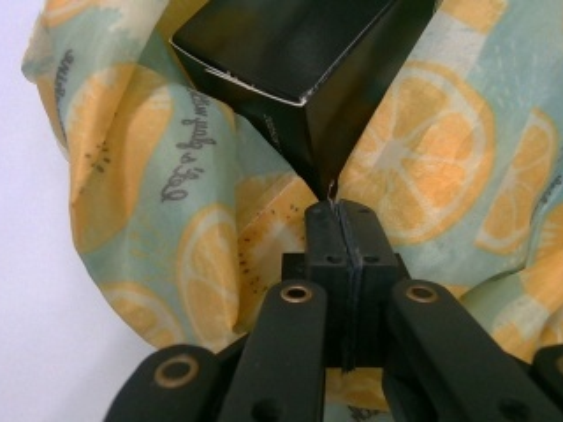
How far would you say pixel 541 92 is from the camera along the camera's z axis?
0.311 feet

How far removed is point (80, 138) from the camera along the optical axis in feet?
0.274

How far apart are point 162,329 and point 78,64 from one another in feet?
0.208

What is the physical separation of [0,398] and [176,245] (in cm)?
9.5

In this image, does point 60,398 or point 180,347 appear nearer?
point 180,347

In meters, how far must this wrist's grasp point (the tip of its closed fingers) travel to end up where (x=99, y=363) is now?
0.084

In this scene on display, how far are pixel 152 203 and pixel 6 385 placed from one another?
0.310 feet

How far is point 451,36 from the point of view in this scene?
97 millimetres

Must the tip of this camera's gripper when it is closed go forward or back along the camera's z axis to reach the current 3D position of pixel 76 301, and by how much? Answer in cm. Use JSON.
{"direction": "forward", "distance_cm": 2.3}

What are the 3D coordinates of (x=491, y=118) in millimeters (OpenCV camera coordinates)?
(54, -24, 95)

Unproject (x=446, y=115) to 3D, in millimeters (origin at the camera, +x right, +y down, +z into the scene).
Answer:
(42, -25, 96)

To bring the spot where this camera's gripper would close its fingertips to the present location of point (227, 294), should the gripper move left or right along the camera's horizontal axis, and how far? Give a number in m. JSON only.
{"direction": "left", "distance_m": 0.026}

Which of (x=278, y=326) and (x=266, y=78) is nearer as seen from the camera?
(x=278, y=326)

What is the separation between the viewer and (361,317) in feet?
0.257

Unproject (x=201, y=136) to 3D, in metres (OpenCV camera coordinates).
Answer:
(-0.018, -0.017, 0.086)

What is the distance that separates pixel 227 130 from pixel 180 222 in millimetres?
23

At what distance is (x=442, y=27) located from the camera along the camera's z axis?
99 millimetres

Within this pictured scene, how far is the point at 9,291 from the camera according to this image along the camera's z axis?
0.476ft

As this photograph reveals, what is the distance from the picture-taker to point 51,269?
0.145m

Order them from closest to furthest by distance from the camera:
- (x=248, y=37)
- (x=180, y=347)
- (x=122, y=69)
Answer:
1. (x=180, y=347)
2. (x=122, y=69)
3. (x=248, y=37)

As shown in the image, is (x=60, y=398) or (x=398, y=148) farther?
(x=60, y=398)

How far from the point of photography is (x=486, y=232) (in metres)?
0.090

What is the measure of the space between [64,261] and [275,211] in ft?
0.311

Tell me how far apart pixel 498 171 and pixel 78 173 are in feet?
0.324

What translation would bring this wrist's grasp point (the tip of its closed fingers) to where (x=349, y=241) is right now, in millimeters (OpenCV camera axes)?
(1, -1, -28)

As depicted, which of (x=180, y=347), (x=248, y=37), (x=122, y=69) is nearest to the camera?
(x=180, y=347)

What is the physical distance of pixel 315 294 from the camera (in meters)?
0.071
